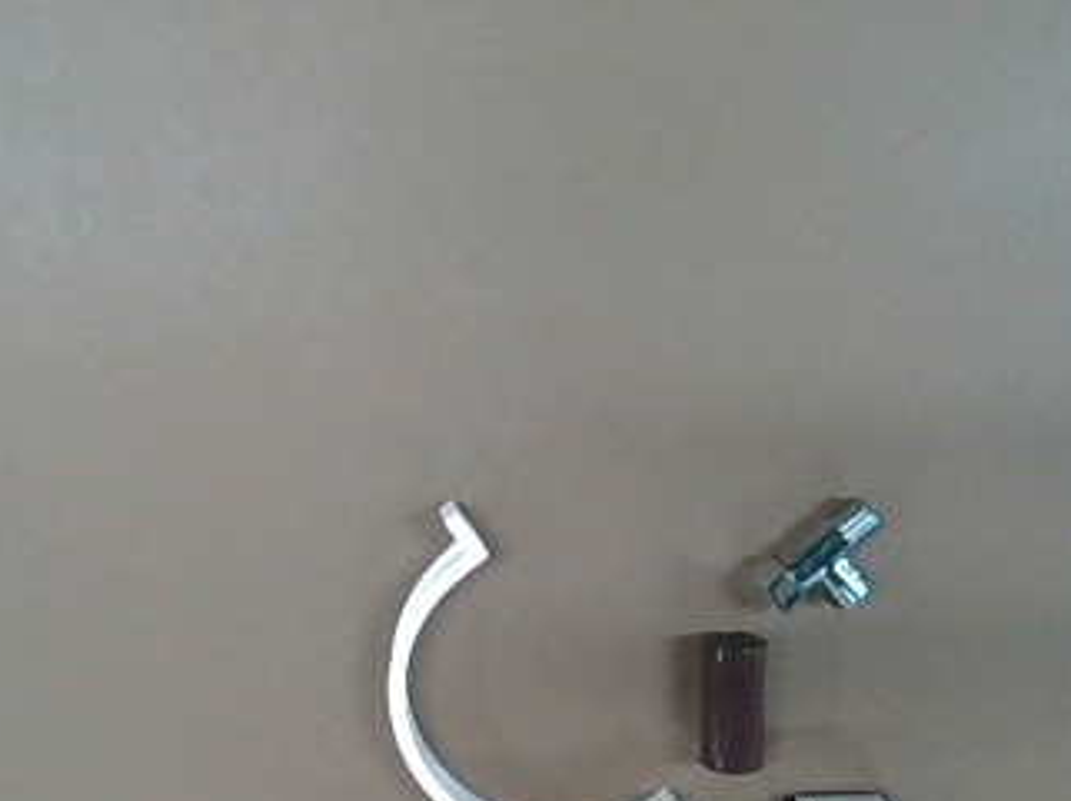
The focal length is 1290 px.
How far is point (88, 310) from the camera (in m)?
0.59
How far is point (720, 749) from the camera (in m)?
0.59
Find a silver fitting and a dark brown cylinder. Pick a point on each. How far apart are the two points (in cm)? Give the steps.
Silver fitting: pixel (816, 563), depth ≈ 57.5 cm
Dark brown cylinder: pixel (736, 656), depth ≈ 58.2 cm
Offset in the image plane ≈ 5.4 cm
Depth offset = 58.2 - 57.5 = 0.7 cm
Straight-line distance = √(offset in the image plane² + depth offset²) = √(5.4² + 0.7²) = 5.4 cm
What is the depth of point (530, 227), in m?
0.57
